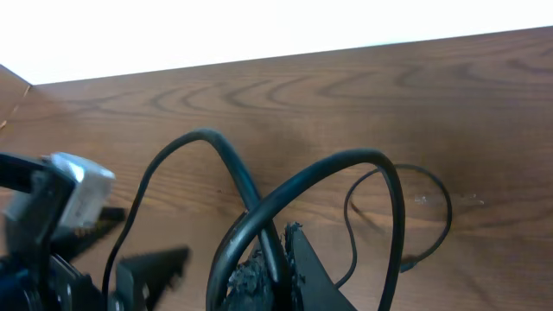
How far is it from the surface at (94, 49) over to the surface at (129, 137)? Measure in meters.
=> I'd say 0.256 m.
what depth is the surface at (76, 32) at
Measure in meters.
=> Roughly 0.641 m.
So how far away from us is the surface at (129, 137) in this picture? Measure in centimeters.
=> The depth is 62.1 cm.
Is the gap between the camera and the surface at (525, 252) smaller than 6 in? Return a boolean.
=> False
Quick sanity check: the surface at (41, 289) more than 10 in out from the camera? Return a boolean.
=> False
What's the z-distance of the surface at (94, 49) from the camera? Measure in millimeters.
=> Somewhere near 681 mm.
